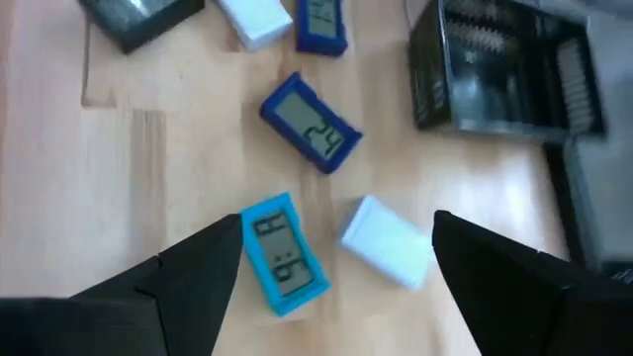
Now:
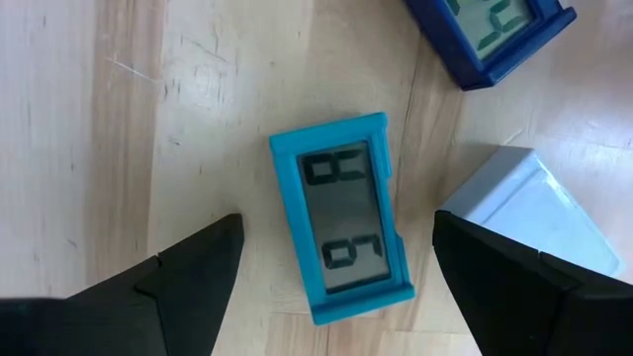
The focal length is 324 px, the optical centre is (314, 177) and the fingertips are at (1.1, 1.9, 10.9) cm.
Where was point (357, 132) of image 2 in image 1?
[278, 203]
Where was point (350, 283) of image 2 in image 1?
[293, 290]
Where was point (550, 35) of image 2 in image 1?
[354, 144]
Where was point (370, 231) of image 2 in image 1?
[296, 257]
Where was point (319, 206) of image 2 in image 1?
[266, 247]
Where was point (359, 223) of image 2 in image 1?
[289, 253]
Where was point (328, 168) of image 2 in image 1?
[267, 226]
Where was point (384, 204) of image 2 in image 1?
[301, 239]
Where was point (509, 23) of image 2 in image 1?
[336, 141]
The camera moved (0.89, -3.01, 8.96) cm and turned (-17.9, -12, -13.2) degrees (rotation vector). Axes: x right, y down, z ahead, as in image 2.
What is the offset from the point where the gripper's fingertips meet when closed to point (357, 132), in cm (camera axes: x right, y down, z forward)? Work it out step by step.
Match in image 1: (278, 203)
Lens distortion: small
Corrected for the turn = (278, 203) rotated by (17.9, 12, 13.2) degrees = (353, 100)
Shift in y = 100 − 132 = -32 px
Pixels from centre = 100 − 177 = -77 px
Depth = (focal length × move down − pixels from centre × move ahead) / shift = (324 × (-3.01) − (-77) × 8.96) / (-32) = (-975.24 − (-689.92)) / (-32) = -285.32 / (-32) = 8.9 cm
Right of the camera = (x − centre x) × depth / focal length = (357 − 314) × 8.9 / 324 = 1.2 cm
Down from the camera = (y − centre y) × depth / focal length = (132 − 177) × 8.9 / 324 = -1.2 cm
From the fingertips = (right, down, depth) − fingertips = (1.2, -1.2, 8.9) − (1.1, 1.9, 10.9) = (0.1, -3.1, -2.0) cm
Between the fingers? no
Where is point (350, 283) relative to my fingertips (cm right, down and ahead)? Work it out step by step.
Match in image 1: (293, 290)
Lens distortion: small
Corrected for the turn = (293, 290) rotated by (17.9, 12, 13.2) degrees = (348, 186)
Shift in y = 186 − 283 = -97 px
Pixels from centre = 186 − 177 = 9 px
Depth = (focal length × move down − pixels from centre × move ahead) / shift = (324 × (-3.01) − 9 × 8.96) / (-97) = (-975.24 − 80.64) / (-97) = -1055.88 / (-97) = 10.9 cm
Right of the camera = (x − centre x) × depth / focal length = (350 − 314) × 10.9 / 324 = 1.2 cm
Down from the camera = (y − centre y) × depth / focal length = (283 − 177) × 10.9 / 324 = 3.6 cm
From the fingertips = (right, down, depth) − fingertips = (1.2, 3.6, 10.9) − (1.1, 1.9, 10.9) = (0.1, 1.7, 0.0) cm
Between the fingers? maybe
